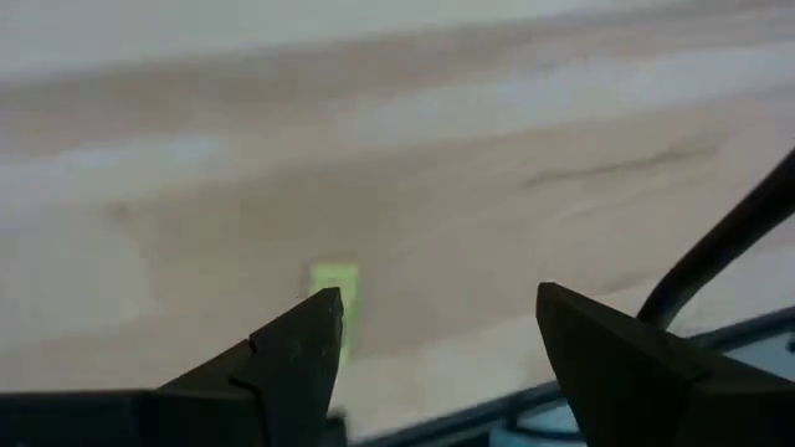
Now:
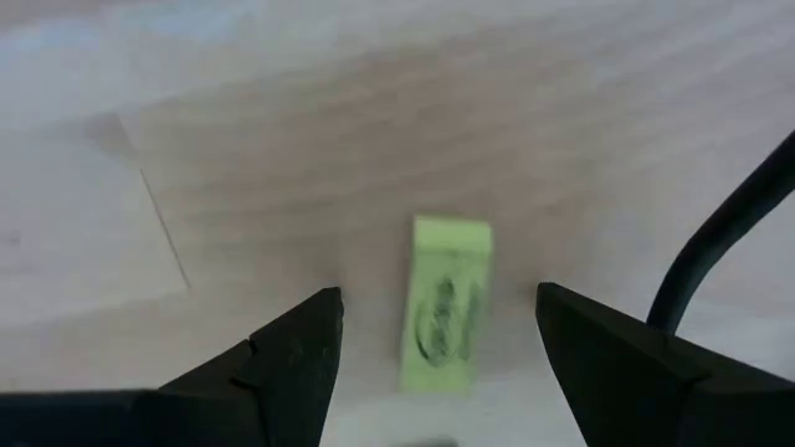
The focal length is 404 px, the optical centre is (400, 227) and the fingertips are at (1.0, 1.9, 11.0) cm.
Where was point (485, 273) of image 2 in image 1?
[354, 295]
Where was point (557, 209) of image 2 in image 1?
[393, 256]
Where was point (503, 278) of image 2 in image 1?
[367, 298]
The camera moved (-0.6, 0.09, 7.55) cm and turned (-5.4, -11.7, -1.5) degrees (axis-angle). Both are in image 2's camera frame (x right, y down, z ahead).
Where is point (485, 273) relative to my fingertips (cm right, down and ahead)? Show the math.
Same point in image 1: (354, 295)
Lens distortion: small
Without the rotation = (354, 295) rotated by (5.4, 11.7, 1.5) degrees = (436, 256)
Shift in x = 436 − 485 = -49 px
Pixels from centre = 436 − 400 = 36 px
Depth = (focal length × move right − pixels from centre × move ahead) / shift = (404 × (-0.6) − 36 × 7.55) / (-49) = (-242.4 − 271.8) / (-49) = -514.2 / (-49) = 10.5 cm
Right of the camera = (x − centre x) × depth / focal length = (485 − 400) × 10.5 / 404 = 2.2 cm
Down from the camera = (y − centre y) × depth / focal length = (273 − 227) × 10.5 / 404 = 1.2 cm
From the fingertips = (right, down, depth) − fingertips = (2.2, 1.2, 10.5) − (1.0, 1.9, 11.0) = (1.2, -0.7, -0.5) cm
Would closing now pinch that exact spot? yes
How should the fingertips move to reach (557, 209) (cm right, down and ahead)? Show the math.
Same point in image 1: (393, 256)
Lens distortion: small
Without the rotation = (393, 256) rotated by (5.4, 11.7, 1.5) degrees = (476, 219)
Shift in x = 476 − 557 = -81 px
Pixels from centre = 476 − 400 = 76 px
Depth = (focal length × move right − pixels from centre × move ahead) / shift = (404 × (-0.6) − 76 × 7.55) / (-81) = (-242.4 − 573.8) / (-81) = -816.2 / (-81) = 10.1 cm
Right of the camera = (x − centre x) × depth / focal length = (557 − 400) × 10.1 / 404 = 3.9 cm
Down from the camera = (y − centre y) × depth / focal length = (209 − 227) × 10.1 / 404 = -0.4 cm
From the fingertips = (right, down, depth) − fingertips = (3.9, -0.4, 10.1) − (1.0, 1.9, 11.0) = (2.9, -2.3, -0.9) cm
Would closing now pinch that exact spot? no
